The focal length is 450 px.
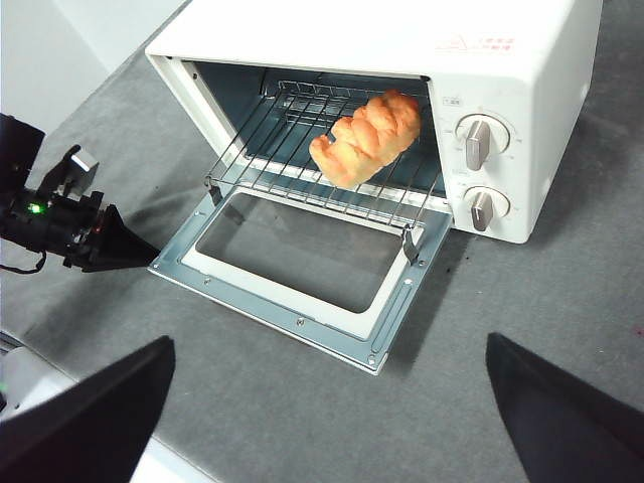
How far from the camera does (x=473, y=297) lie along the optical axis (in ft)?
1.350

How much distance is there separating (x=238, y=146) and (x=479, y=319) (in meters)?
0.335

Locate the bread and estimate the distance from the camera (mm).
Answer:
[363, 137], 396 mm

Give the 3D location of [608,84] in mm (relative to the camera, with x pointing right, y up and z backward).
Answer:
(304, 171, -498)

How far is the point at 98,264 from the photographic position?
48.2cm

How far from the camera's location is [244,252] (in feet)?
1.742

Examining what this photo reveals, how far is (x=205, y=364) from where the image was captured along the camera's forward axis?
458 mm

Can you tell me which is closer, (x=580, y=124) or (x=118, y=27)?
(x=580, y=124)

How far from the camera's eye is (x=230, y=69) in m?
0.499

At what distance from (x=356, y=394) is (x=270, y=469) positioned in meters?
0.094

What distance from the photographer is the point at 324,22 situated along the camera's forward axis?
1.184 ft

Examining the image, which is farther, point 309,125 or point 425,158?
point 309,125

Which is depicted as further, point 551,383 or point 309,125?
point 309,125

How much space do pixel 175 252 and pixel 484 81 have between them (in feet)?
1.210

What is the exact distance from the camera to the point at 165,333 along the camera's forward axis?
0.497 metres

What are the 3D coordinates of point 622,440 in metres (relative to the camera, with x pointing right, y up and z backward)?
(0.047, -0.032, -0.072)

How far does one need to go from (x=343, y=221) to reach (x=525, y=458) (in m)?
0.415

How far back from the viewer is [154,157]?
0.694 metres
